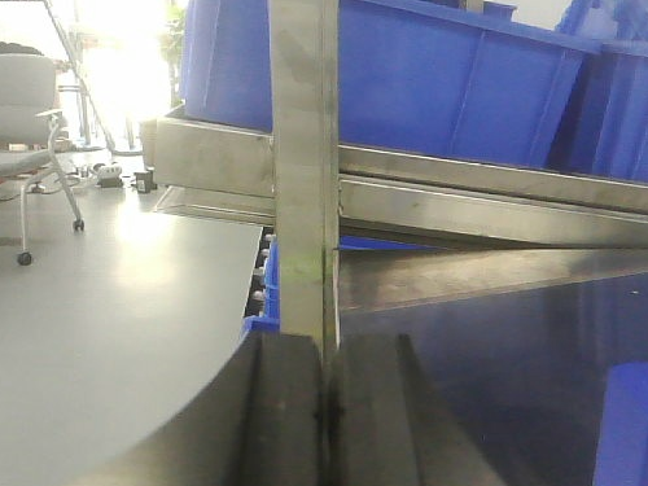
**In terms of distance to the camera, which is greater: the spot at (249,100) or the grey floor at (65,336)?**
grey floor at (65,336)

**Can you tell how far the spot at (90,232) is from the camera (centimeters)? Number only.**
263.7

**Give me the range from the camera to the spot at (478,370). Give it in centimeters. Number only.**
41.0

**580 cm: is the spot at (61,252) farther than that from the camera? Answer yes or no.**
No.

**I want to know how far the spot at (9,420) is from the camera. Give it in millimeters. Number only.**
1428

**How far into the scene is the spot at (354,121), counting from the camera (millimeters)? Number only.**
705

